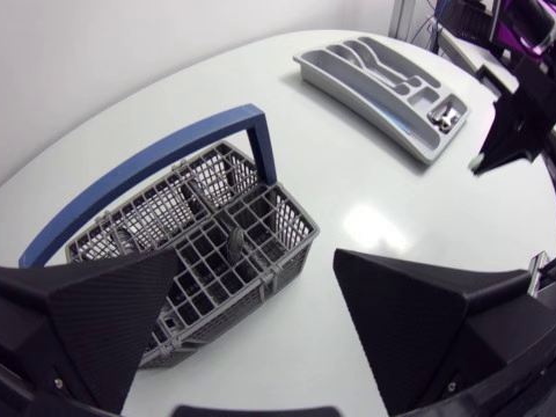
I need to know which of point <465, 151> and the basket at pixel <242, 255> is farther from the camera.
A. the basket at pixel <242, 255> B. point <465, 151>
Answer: B
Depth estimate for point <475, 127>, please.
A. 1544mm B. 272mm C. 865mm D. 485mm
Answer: D
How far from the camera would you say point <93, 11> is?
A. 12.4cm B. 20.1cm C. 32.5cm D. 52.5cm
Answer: C
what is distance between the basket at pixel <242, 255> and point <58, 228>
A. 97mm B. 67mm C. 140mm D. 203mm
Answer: C
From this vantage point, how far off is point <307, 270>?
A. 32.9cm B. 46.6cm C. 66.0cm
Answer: A
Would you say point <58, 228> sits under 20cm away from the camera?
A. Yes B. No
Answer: A
